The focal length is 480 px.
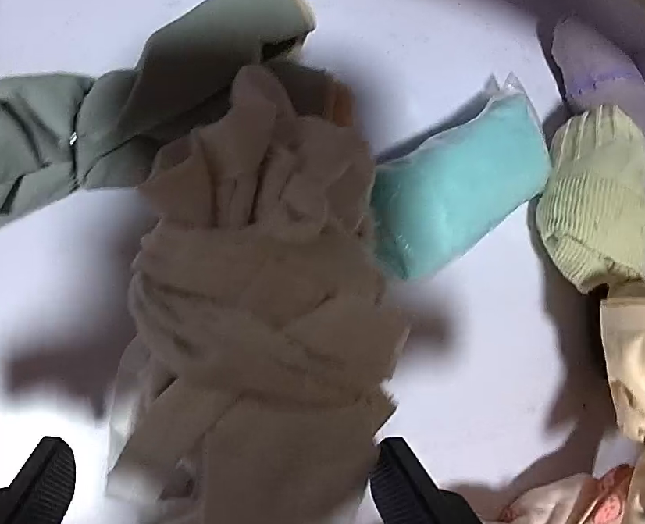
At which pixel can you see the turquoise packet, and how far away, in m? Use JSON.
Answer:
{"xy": [458, 181], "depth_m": 0.187}

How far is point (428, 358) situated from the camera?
0.214m

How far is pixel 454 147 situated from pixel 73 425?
18.3 cm

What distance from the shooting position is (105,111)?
0.141 metres

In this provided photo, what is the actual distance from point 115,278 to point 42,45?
0.097m

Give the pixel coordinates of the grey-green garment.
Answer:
[12,158]

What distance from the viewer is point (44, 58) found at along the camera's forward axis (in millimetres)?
149

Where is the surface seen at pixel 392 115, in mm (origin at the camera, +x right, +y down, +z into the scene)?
(33, -65, 207)

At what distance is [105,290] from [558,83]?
273 millimetres

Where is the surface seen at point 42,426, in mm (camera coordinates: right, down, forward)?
(-100, 60, 146)

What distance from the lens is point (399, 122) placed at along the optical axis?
20.8 centimetres

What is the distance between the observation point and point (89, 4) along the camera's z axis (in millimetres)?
156

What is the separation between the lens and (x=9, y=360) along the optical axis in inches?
5.60

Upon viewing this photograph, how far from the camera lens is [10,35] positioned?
0.144 m

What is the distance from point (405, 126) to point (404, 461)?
0.153m

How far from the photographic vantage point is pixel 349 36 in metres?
0.200
